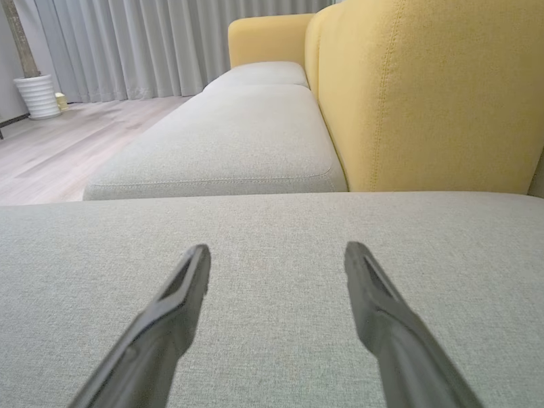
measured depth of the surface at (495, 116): 21.0 in.
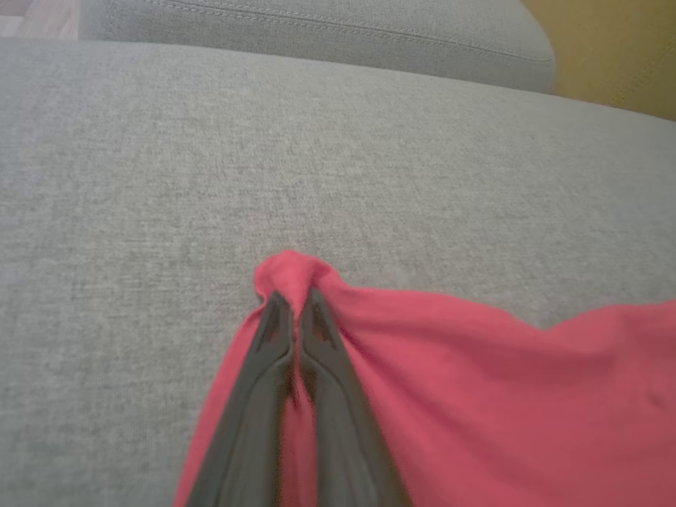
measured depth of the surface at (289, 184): 5.1 in.
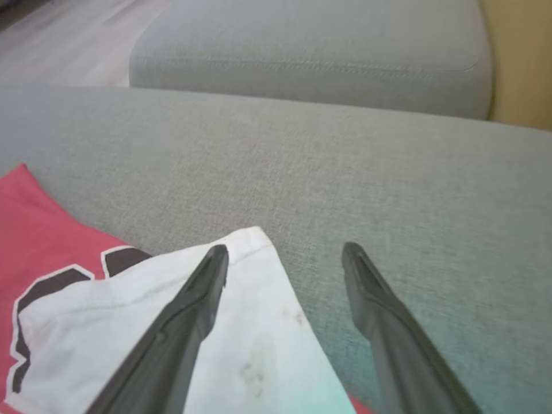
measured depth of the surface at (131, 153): 9.5 in.
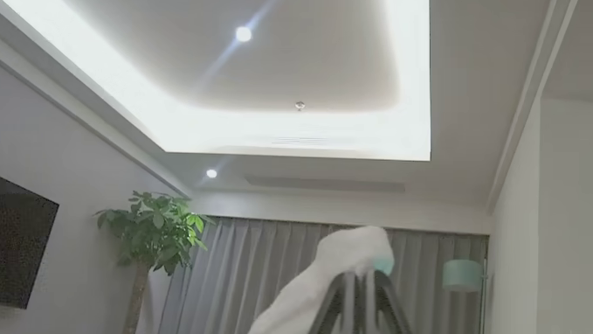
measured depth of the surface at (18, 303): 111.9 in.
